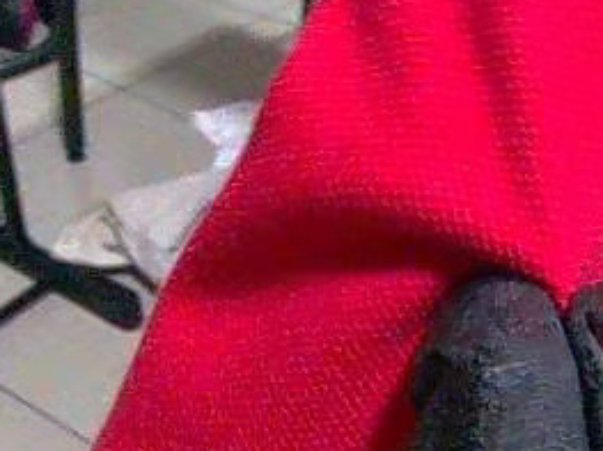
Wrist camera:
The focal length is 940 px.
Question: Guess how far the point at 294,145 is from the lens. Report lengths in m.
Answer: 0.106 meters

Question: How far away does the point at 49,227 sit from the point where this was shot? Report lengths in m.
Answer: 1.089 meters

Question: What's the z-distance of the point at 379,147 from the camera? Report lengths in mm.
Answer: 100 millimeters

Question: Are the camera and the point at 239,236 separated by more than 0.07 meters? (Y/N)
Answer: Y

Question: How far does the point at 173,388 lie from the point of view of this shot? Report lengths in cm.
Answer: 10.8 centimeters

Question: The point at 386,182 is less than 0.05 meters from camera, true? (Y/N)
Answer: N

